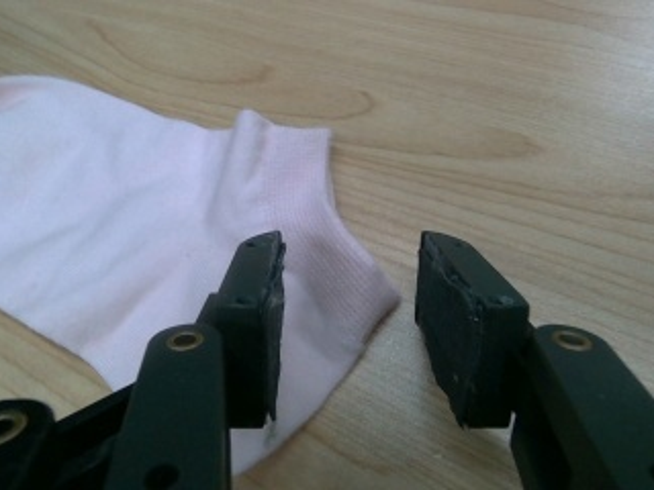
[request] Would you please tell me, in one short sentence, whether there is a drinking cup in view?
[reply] No, there is no drinking cup in view.
[request] I need to know: is the wooden desk at pixel (x=546, y=123) over 0.2 meters from the camera? Yes or no?
[reply] No.
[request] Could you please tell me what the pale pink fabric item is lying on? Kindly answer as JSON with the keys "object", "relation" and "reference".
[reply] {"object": "pale pink fabric item", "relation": "on", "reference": "wood-grain surface"}
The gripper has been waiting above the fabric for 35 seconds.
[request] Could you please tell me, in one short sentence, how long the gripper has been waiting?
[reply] The gripper has been waiting for 35 seconds.
[request] Which is nearest the camera out of the spot at pixel (x=395, y=452) and the pale pink sock at pixel (x=88, y=235)?
[reply] The spot at pixel (x=395, y=452).
[request] depth of the spot at pixel (x=39, y=141) relative to the spot at pixel (x=330, y=376), how much more
[reply] 0.047 meters.
[request] Check whether the distance from the camera to the spot at pixel (x=319, y=446) is below 0.04 meters. Yes or no?
[reply] No.
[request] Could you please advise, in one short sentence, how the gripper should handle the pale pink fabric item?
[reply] Pinch a fold of the fabric gently and lift it slowly so it doesn't slip or stretch.
